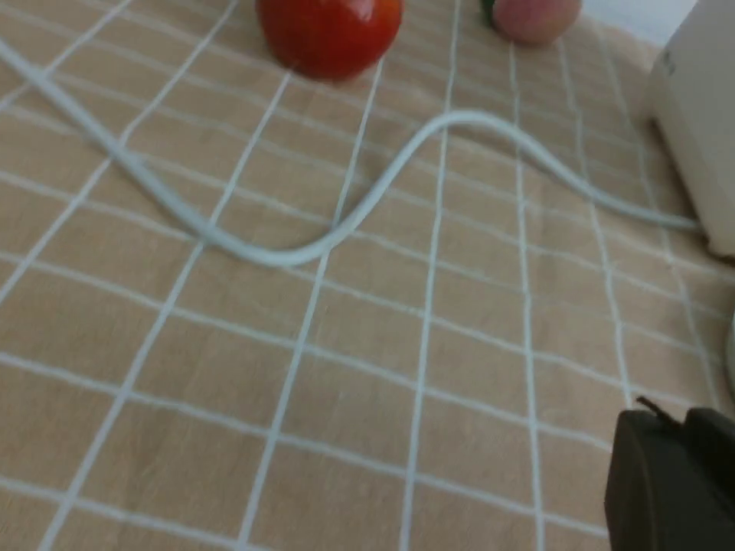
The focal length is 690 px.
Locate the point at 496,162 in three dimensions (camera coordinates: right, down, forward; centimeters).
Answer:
(7.6, -6.6, 40.2)

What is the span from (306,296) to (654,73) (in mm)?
394

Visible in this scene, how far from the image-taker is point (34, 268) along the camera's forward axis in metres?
0.23

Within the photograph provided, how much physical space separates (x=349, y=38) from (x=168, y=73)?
3.62 inches

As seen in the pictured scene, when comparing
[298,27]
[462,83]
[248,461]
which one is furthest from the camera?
[462,83]

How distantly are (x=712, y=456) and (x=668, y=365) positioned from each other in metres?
0.24

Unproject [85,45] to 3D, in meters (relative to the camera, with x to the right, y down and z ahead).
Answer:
(-0.129, -0.106, 0.328)

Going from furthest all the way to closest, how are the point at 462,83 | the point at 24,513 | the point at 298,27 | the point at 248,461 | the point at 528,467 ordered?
the point at 462,83
the point at 298,27
the point at 528,467
the point at 248,461
the point at 24,513

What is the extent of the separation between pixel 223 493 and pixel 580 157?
12.97 inches

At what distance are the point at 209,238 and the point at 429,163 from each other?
146 mm

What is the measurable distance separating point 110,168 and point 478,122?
0.713 ft

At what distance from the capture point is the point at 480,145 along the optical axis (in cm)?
40.7

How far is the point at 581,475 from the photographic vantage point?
0.26m

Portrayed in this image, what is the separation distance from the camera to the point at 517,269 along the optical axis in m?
0.34

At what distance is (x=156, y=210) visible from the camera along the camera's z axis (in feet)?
0.89

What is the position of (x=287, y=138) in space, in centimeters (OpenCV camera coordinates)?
(-3.9, -6.6, 33.9)

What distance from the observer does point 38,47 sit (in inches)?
12.31

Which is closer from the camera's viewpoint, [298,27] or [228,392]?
[228,392]

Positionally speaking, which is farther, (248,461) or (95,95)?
(95,95)

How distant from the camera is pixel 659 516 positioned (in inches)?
3.34

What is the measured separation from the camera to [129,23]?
354 mm

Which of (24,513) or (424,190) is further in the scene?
(424,190)

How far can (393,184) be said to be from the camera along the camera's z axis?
346 millimetres
